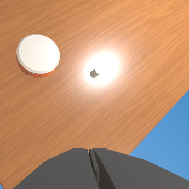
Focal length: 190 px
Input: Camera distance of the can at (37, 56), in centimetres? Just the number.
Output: 34.8
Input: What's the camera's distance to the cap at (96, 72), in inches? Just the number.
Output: 15.9
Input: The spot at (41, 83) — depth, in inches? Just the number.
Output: 14.7
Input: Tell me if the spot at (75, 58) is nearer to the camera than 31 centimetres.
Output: nope
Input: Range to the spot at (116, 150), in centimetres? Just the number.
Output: 40.7
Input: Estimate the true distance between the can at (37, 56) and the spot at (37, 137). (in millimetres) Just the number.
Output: 155
